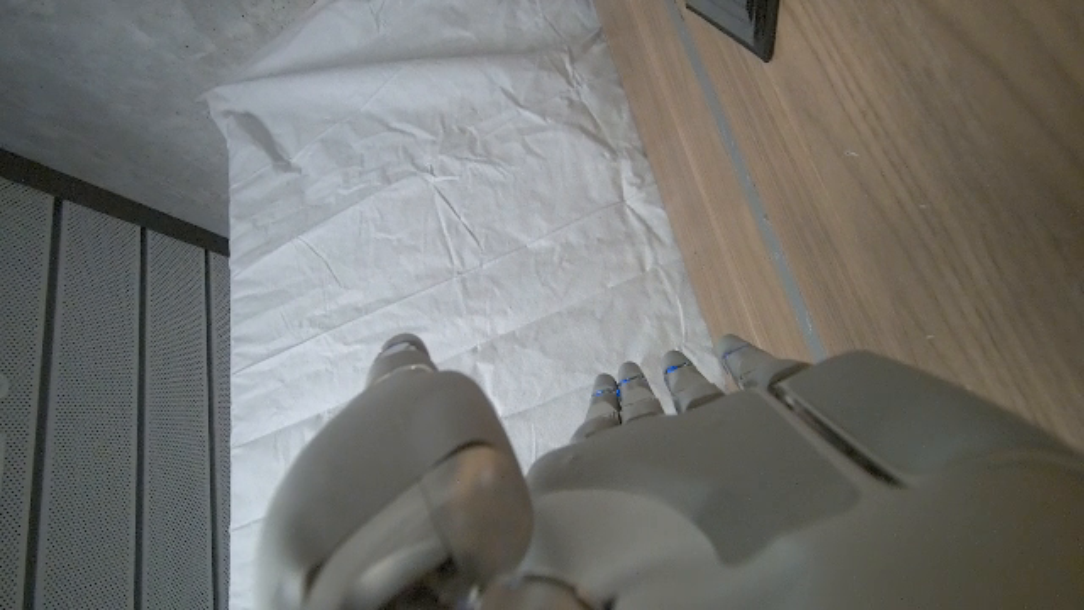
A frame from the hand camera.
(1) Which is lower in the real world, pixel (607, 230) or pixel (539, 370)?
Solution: Pixel (607, 230)
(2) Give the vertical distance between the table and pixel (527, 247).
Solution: 21.9 cm
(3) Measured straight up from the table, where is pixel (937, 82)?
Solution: 0.0 cm
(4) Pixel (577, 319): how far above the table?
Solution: 17.0 cm
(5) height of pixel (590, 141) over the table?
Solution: 7.6 cm
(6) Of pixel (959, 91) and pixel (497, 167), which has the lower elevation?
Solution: Pixel (959, 91)
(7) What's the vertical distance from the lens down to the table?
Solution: 12.7 cm
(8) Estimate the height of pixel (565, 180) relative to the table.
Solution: 13.2 cm
